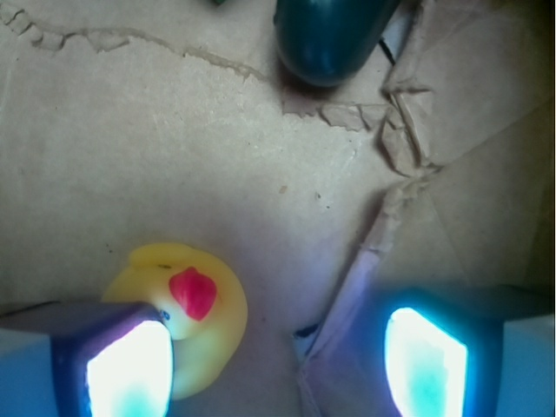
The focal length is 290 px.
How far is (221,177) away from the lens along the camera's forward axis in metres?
0.070

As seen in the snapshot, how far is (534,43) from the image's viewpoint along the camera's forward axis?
0.070m

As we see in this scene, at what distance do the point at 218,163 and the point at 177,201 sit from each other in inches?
0.53

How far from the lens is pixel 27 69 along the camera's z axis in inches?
2.41

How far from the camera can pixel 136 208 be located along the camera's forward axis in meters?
0.068

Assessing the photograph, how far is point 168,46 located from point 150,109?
16mm

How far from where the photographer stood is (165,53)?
66 mm

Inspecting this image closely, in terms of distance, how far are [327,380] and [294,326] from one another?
18mm

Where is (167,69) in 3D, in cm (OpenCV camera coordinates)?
(-2.3, -3.4, 6.6)

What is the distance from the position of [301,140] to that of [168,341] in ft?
0.195

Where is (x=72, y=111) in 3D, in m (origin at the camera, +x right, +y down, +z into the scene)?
(-0.045, -0.024, 0.064)

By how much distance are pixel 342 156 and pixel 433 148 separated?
2.4cm

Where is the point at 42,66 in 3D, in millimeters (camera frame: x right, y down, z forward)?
(-53, -34, 62)

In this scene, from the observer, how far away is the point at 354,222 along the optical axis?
73 millimetres

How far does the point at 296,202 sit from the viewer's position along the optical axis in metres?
0.072

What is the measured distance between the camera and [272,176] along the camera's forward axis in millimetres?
71

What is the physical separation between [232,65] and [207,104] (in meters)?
0.011

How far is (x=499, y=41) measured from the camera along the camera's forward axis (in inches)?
2.74
